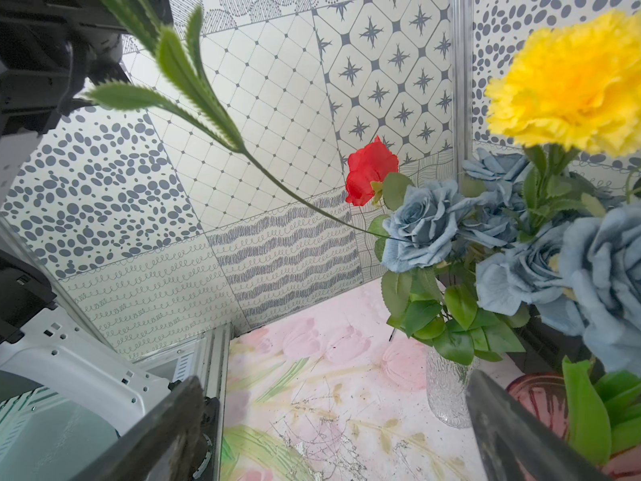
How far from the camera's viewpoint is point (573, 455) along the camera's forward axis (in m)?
0.060

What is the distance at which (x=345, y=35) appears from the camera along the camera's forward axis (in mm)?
540

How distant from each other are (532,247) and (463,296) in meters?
0.087

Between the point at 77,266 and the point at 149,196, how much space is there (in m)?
0.222

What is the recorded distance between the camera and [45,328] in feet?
1.078

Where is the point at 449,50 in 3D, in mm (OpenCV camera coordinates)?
(299, -411, 603)

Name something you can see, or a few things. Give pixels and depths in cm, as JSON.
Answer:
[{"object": "grey-blue roses", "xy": [423, 225], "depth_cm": 25.8}]

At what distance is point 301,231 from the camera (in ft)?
2.272

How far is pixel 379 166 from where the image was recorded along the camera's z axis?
342 millimetres

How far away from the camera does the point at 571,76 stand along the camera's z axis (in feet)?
0.476

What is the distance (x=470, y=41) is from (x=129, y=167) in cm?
76.5

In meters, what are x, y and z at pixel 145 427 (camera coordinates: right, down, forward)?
(-0.046, 0.045, 0.073)

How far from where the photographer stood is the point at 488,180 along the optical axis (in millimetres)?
261

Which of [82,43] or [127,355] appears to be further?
[127,355]

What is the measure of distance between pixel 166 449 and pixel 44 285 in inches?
15.36

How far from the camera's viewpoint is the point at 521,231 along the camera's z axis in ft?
0.763

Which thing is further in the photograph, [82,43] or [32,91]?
[32,91]

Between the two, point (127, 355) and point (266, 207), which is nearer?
point (266, 207)
